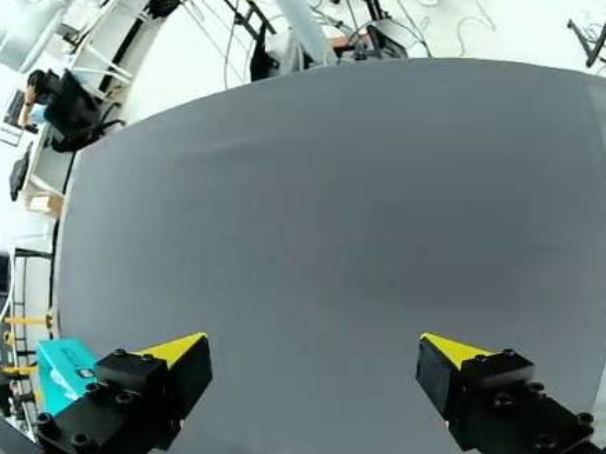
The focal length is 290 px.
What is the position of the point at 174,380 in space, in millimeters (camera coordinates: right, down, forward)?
(-42, 50, 79)

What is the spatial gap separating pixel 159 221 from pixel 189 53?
2189mm

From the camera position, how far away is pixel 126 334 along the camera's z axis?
0.561 m

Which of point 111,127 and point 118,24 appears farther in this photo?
point 118,24

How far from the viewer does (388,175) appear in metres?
0.382

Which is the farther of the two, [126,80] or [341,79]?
[126,80]

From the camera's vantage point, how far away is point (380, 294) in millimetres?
358

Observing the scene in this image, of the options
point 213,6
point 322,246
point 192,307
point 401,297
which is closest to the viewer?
point 401,297

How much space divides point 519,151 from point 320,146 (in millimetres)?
296

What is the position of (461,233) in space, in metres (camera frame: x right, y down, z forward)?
(0.199, 0.008, 0.328)

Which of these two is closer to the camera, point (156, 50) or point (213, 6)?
point (213, 6)

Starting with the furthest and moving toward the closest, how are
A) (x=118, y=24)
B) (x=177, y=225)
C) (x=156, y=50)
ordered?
(x=118, y=24) → (x=156, y=50) → (x=177, y=225)

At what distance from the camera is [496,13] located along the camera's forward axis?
1.034 m

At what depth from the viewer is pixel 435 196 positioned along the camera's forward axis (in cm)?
35.1

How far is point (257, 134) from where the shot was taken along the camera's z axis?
490 mm

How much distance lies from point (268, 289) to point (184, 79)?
85.24 inches

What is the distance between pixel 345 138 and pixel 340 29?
31.62 inches

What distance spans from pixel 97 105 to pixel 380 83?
267.6 cm

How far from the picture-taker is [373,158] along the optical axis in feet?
1.298

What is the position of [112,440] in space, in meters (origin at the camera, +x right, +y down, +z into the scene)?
(-0.044, 0.048, 0.041)

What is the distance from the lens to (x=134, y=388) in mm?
63

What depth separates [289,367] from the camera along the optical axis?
1.276ft

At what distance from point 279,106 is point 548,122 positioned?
44.6 cm
